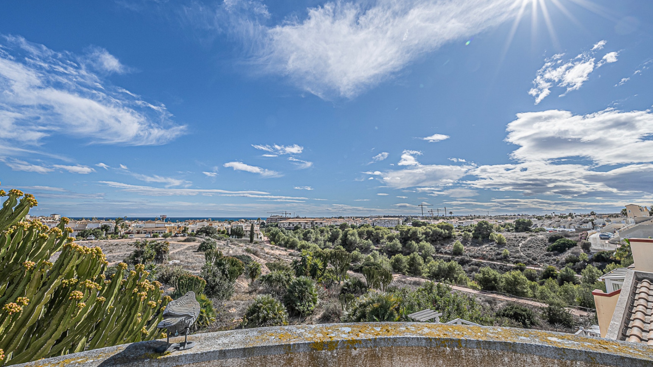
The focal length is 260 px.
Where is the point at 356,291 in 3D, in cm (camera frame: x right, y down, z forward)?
(179, 677, 1561)

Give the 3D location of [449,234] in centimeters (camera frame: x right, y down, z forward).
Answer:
(2448, 1071, 5277)

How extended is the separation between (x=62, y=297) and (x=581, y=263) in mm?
41982

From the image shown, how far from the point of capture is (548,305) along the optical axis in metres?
16.5

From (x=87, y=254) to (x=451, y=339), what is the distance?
3579 millimetres

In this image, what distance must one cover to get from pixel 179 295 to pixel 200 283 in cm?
114

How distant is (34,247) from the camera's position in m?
2.48

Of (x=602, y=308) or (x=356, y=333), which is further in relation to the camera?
(x=602, y=308)

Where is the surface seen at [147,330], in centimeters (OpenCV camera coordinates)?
(-233, 193, 315)

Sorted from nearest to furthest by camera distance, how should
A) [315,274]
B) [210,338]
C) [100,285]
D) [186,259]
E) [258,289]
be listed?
[210,338]
[100,285]
[258,289]
[315,274]
[186,259]

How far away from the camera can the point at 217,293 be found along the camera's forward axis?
12.0 meters

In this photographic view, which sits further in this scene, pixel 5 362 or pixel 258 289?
pixel 258 289

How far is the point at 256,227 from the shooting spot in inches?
2721

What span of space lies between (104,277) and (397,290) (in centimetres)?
1459

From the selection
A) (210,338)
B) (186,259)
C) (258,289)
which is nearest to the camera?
(210,338)

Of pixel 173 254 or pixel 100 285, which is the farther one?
pixel 173 254

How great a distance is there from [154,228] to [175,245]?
1205 inches

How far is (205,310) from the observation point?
26.6 ft

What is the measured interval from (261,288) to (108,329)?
1335 cm

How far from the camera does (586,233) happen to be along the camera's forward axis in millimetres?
43744

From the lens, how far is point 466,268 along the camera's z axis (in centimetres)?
3373

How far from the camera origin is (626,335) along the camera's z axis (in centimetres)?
343

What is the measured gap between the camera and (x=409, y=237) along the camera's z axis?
4920 centimetres
